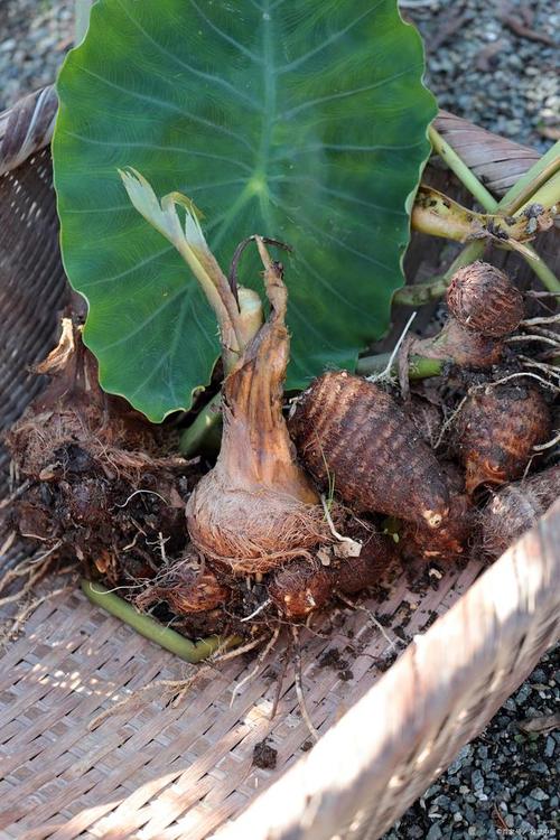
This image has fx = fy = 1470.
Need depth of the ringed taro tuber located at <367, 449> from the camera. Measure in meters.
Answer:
About 0.766m.
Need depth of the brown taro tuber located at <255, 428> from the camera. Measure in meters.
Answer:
About 0.763m.
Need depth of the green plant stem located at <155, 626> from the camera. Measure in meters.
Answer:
About 0.820m.
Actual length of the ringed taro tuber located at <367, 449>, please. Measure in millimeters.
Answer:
98mm end to end.
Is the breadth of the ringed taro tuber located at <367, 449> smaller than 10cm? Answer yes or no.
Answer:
yes
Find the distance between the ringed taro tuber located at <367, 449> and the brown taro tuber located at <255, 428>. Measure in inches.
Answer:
Looks like 2.3in.
